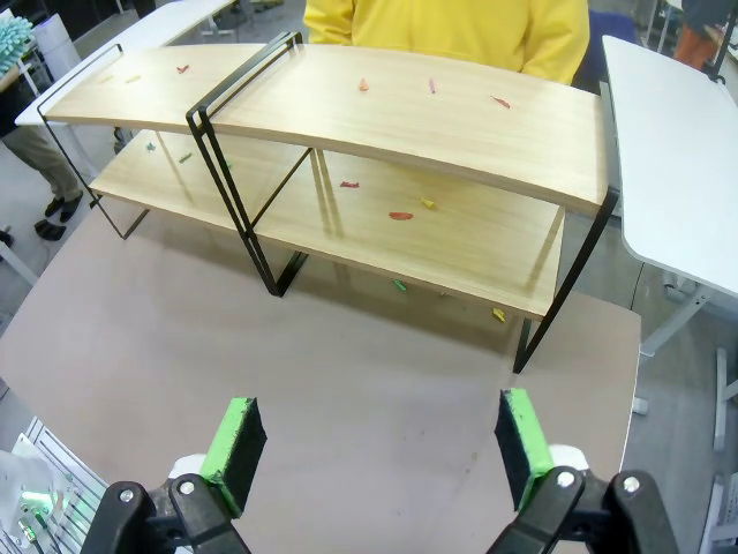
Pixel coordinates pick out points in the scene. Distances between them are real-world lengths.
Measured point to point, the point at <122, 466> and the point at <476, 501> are 53.1 cm apart.
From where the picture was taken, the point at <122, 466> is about 53.3 cm away.
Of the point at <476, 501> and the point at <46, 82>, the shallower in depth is the point at <476, 501>.
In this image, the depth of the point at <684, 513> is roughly 104.6 cm.
